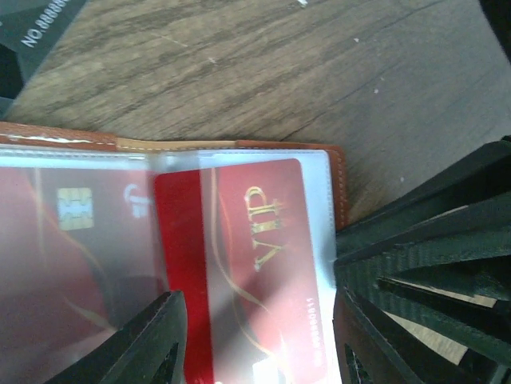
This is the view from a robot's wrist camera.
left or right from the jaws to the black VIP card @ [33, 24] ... left
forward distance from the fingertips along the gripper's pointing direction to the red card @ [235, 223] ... 2 centimeters
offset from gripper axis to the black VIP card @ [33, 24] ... left 7 centimeters, then up 8 centimeters
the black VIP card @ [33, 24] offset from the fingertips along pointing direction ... 3 centimeters
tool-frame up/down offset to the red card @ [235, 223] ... up 2 centimeters
